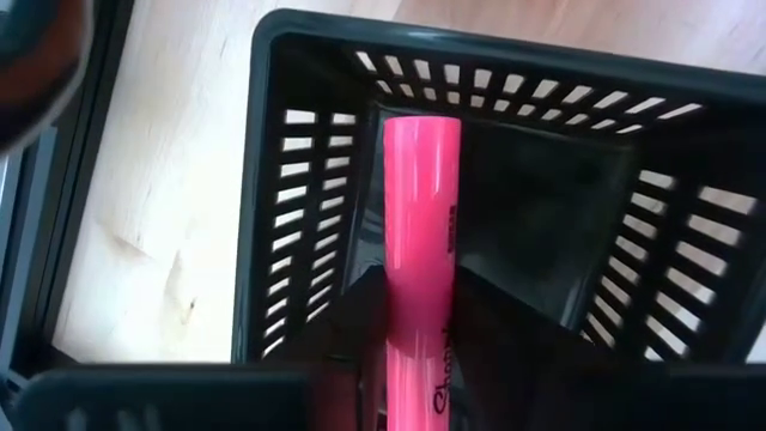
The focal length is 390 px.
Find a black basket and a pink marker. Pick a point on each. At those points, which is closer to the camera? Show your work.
Black basket: at (613, 167), depth ~ 12.2 cm
Pink marker: at (421, 138), depth ~ 8.7 cm
Compare the depths: 8.7 < 12.2
Closer: pink marker
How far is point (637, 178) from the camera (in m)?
0.118
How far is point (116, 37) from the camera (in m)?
0.150
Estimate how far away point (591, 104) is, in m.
0.094
